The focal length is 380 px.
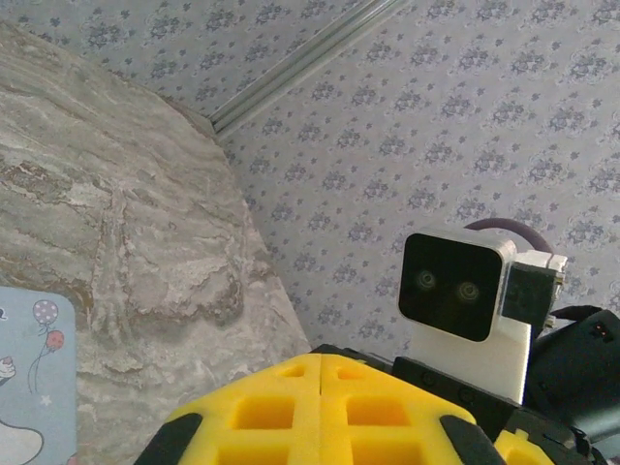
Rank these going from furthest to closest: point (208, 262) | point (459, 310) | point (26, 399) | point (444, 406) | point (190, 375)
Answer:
1. point (208, 262)
2. point (190, 375)
3. point (26, 399)
4. point (459, 310)
5. point (444, 406)

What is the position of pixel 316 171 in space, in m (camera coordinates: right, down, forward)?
(0.016, -0.117, 0.732)

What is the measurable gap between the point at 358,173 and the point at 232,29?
325 mm

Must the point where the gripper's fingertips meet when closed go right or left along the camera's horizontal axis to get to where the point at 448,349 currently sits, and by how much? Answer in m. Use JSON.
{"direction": "right", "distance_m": 0.052}

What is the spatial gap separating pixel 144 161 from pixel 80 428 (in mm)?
359

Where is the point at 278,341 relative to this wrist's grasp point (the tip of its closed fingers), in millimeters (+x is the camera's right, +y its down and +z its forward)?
(-49, 140, 516)

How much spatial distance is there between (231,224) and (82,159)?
10.45 inches

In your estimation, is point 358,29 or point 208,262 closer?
point 208,262

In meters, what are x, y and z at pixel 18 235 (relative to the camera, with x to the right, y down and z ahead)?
(-0.259, 0.003, 0.336)

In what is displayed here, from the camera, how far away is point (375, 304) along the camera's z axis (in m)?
0.672

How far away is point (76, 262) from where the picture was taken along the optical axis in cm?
37.2

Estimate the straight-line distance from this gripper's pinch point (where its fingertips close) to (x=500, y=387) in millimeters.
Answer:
85

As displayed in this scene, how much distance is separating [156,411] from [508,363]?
1.129 feet

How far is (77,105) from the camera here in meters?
0.475

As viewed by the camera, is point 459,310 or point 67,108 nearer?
point 459,310

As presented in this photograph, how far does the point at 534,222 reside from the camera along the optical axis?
0.589 meters

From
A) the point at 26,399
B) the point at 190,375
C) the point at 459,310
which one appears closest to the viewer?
the point at 459,310

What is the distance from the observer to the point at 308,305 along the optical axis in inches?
28.21

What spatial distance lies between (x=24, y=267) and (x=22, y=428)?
0.535ft

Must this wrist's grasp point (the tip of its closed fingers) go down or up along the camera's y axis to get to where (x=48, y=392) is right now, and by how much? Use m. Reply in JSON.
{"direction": "down", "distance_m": 0.063}

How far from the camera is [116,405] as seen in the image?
1.108 feet

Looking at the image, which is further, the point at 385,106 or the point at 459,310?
the point at 385,106

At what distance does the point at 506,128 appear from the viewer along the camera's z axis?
61.1 cm

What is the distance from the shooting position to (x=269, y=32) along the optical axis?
0.669m

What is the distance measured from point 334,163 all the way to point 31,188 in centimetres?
48.3

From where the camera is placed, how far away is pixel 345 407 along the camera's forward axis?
68mm

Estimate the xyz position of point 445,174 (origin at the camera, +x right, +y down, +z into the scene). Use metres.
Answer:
(0.232, -0.098, 0.641)
